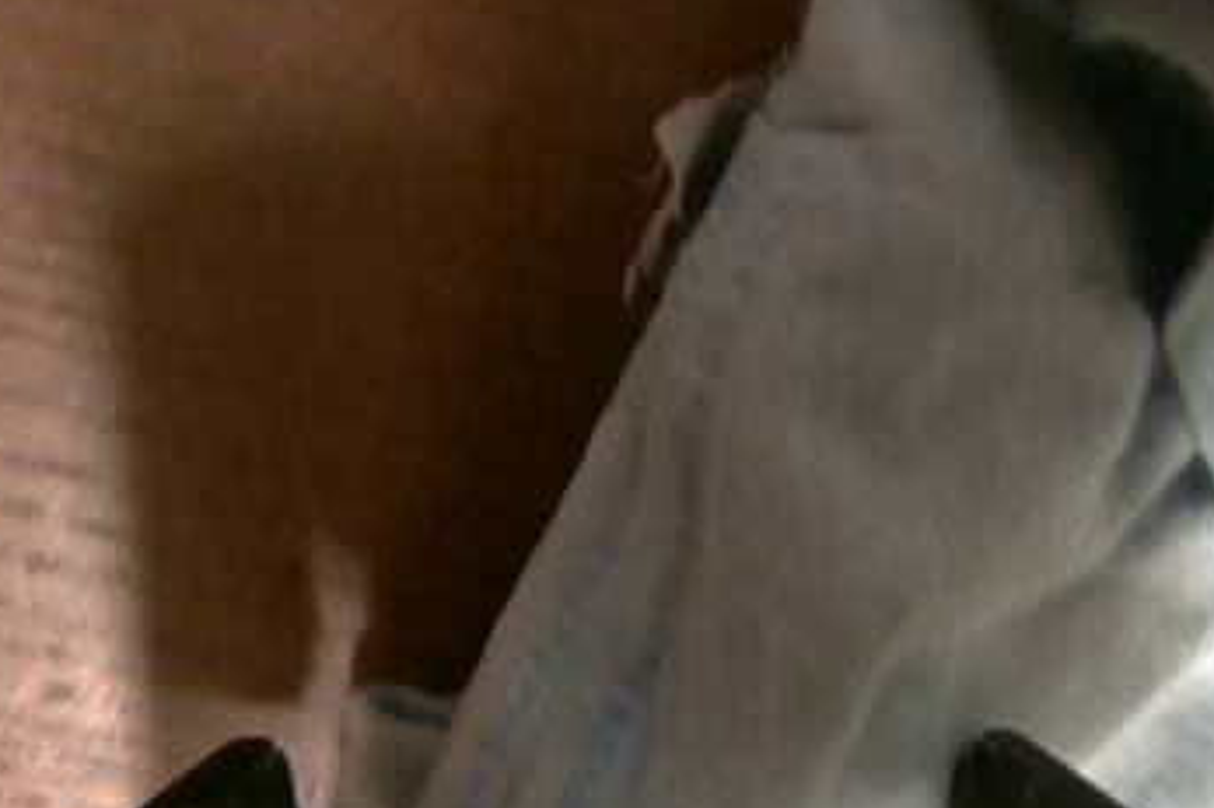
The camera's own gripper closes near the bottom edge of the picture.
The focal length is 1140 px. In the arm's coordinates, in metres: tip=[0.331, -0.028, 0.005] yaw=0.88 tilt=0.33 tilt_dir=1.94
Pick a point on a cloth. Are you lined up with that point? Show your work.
Cloth: at (1159, 442)
Where the gripper would land: (615, 795)
Offset right in the picture: about 0.045 m
Offset up in the picture: about 0.030 m
Picture right, in the arm's axes = (cos(yaw), sin(yaw)) = (cos(0.88), sin(0.88)) = (0.637, 0.771)
Picture up, in the arm's axes = (-sin(yaw), cos(yaw)) = (-0.771, 0.637)
Move = offset right * picture right + offset up * picture up = 0.045 * (0.637, 0.771) + 0.030 * (-0.771, 0.637) = (0.006, 0.054) m
New position = tip + move = (0.331, -0.028) + (0.006, 0.054) = (0.337, 0.026) m
Length of the move = sqrt(0.006^2 + 0.054^2) = 0.054 m
Lined up (within 0.02 m)? 0.054 >= 0.02, so no
